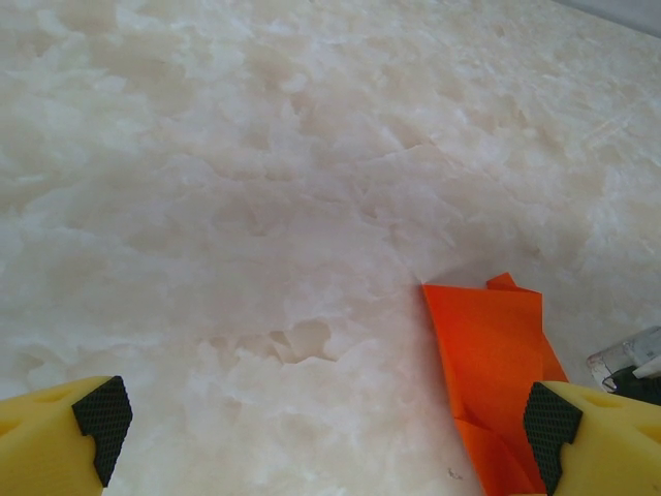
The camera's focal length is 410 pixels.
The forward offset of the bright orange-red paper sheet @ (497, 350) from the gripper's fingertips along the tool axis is 5.5 inches.
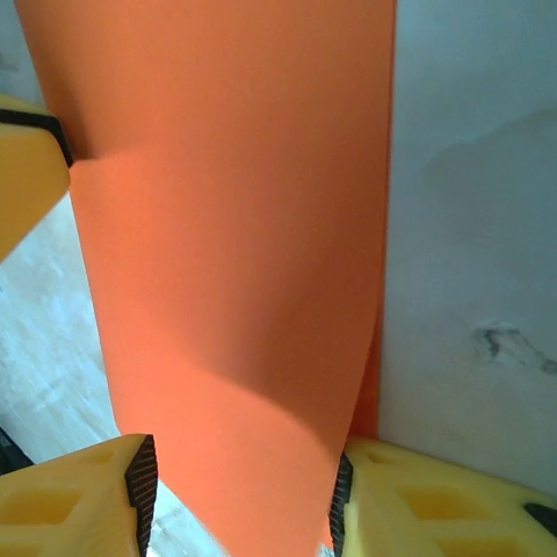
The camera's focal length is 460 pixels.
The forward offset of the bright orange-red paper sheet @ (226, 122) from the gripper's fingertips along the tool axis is 0.7 inches.
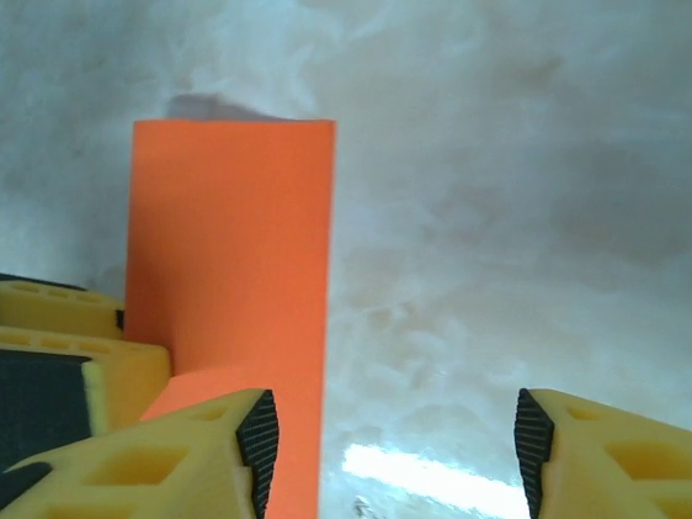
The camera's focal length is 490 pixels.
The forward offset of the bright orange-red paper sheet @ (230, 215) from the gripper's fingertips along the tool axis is 4.2 inches.
